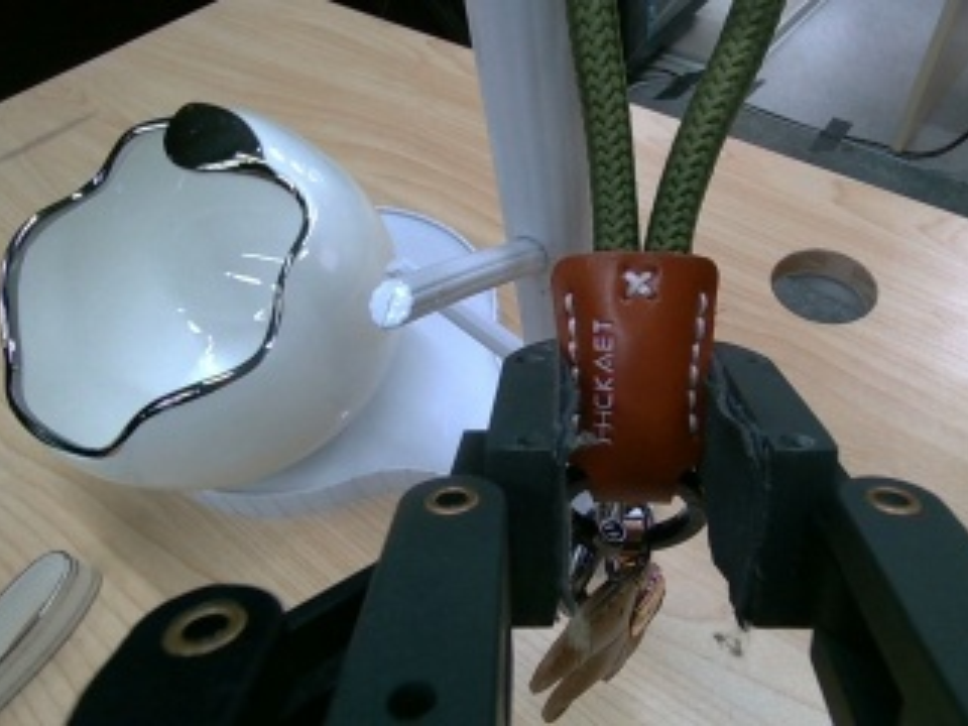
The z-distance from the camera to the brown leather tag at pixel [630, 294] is 9cm.
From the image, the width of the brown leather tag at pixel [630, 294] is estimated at 2cm.
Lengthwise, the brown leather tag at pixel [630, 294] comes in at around 3cm.
